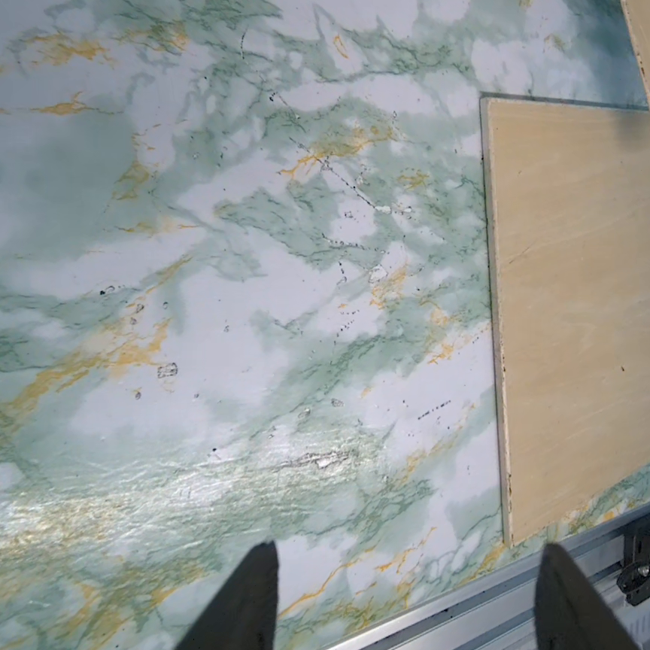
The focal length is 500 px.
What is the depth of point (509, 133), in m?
0.350
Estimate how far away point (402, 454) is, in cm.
31.7
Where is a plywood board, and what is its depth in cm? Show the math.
Position in the image: (626, 254)
Endpoints: (624, 111), (638, 468)
Apparent size = √((638 - 624)² + (468 - 111)²) = 357 px
Real size ≈ 29.9 cm
Depth = focal length · real size / apparent size = 500 · 29.9 / 357 = 41.9 cm
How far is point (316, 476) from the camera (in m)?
0.284
